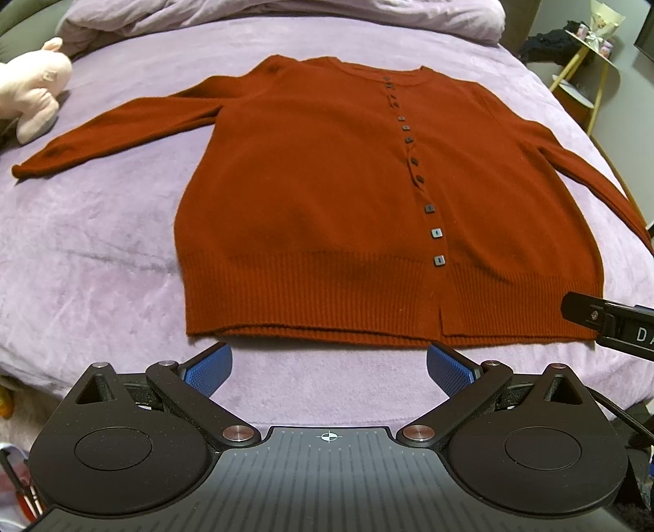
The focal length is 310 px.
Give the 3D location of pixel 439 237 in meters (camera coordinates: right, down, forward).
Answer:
(0.107, -0.034, 0.282)

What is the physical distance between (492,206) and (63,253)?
0.489 meters

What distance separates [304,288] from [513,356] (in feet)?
0.649

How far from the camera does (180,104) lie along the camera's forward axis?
378 millimetres

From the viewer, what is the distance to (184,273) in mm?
238

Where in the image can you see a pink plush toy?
(35, 88)

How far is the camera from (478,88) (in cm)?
46.9

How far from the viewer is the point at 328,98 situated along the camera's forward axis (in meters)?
0.384

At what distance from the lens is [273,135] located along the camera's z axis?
335 millimetres

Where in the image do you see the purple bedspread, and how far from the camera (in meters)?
(90,246), 0.254 meters

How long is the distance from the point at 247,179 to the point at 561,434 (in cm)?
31.0

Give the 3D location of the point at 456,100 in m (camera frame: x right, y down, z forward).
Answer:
(0.226, -0.303, 0.445)

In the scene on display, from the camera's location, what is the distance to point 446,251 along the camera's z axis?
27.6 centimetres

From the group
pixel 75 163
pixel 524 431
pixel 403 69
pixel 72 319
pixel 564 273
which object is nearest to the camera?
pixel 524 431

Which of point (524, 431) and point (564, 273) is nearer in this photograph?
point (524, 431)

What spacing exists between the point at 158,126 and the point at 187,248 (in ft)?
0.792

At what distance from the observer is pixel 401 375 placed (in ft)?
0.727

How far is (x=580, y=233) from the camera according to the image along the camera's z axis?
1.011ft

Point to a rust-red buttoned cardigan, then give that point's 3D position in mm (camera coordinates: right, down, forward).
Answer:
(319,197), at (-8, -73, 293)

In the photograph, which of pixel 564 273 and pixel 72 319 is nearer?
pixel 72 319
